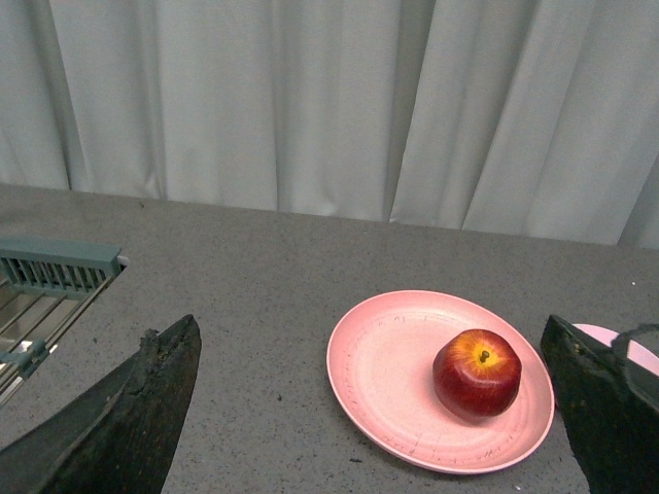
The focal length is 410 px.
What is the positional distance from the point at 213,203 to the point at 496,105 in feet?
1.653

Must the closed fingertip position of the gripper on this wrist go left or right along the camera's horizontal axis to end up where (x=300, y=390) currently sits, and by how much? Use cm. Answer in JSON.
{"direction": "left", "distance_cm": 4.0}

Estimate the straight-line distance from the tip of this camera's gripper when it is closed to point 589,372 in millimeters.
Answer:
47

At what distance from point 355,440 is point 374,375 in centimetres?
7.8

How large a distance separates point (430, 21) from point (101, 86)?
52.0 centimetres

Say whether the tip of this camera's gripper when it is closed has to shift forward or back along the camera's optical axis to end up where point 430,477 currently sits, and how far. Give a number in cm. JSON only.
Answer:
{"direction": "forward", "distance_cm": 25.3}

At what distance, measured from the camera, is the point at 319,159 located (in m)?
0.689

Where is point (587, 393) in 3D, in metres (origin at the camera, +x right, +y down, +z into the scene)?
(0.053, 0.029, 0.083)

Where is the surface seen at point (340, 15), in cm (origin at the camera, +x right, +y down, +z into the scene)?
(1.6, -33.1, 56.9)

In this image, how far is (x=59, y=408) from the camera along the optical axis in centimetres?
39.6

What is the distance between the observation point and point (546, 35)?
0.535m

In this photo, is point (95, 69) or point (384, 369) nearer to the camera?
point (384, 369)

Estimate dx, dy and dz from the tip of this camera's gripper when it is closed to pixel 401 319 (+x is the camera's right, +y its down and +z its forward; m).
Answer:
(0.079, 0.064, 0.407)

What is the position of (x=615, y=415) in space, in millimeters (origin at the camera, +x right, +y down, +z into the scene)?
(54, 30, 76)

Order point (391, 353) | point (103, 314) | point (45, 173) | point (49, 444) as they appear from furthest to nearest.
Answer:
point (45, 173) > point (103, 314) > point (391, 353) > point (49, 444)

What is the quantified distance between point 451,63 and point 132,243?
547 millimetres

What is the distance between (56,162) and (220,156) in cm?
32.7

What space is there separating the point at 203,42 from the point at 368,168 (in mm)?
314

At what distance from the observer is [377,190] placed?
70.1 cm

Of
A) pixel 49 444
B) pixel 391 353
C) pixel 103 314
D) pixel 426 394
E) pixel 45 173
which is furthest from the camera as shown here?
pixel 45 173

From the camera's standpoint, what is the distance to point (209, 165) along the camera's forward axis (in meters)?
0.718

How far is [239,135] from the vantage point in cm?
67.9

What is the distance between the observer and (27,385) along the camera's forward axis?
0.416 metres

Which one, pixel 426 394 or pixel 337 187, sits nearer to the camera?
pixel 426 394

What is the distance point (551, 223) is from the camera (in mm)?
704

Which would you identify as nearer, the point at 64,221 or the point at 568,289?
the point at 568,289

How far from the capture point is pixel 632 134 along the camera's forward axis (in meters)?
0.606
